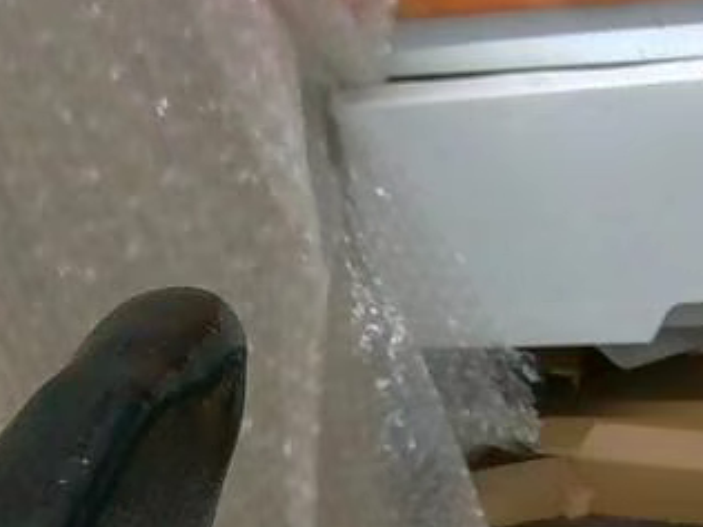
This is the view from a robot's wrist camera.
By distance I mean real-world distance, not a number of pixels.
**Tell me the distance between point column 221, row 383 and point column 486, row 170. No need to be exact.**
about 13 inches

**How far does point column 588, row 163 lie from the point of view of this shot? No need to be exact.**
about 15 inches

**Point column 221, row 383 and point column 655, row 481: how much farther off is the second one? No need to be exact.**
about 16 inches

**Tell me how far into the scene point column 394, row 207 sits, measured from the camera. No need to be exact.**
about 16 inches

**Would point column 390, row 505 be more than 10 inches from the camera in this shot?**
yes

